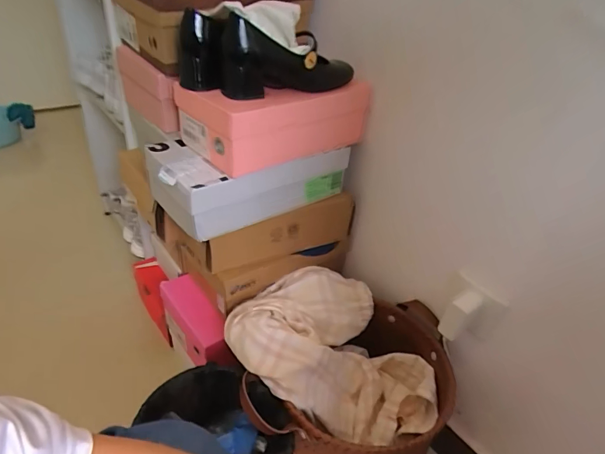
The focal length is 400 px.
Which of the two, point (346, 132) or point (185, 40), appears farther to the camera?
point (346, 132)

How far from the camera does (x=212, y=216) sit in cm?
60.4

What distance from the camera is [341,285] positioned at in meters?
0.782

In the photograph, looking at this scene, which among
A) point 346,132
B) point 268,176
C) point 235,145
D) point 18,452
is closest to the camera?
point 18,452

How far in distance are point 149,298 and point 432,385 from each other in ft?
2.197

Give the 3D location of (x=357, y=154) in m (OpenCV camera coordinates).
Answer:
(0.101, -0.133, 0.748)

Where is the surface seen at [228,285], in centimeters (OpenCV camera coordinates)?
(-13.0, 10.4, 69.6)

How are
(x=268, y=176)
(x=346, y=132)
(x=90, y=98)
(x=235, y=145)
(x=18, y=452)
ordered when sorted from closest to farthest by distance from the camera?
(x=18, y=452) < (x=235, y=145) < (x=268, y=176) < (x=346, y=132) < (x=90, y=98)

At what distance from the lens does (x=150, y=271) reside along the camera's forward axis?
1.036 m

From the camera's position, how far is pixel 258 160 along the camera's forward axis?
2.034 feet

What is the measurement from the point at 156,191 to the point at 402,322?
519mm

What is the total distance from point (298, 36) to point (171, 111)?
247mm

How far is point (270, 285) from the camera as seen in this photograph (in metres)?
0.768

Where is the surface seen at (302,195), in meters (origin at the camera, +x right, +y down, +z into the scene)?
(0.000, -0.056, 0.731)

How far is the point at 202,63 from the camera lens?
611 millimetres

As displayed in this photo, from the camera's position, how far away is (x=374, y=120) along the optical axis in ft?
2.458

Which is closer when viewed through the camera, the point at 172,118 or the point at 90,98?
the point at 172,118

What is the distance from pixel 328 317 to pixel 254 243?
18.6 centimetres

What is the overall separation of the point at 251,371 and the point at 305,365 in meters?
0.082

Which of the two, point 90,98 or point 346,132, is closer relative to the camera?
point 346,132

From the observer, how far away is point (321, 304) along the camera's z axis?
0.711m

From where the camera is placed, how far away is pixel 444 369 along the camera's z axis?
2.310 feet

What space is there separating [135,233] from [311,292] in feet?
2.180
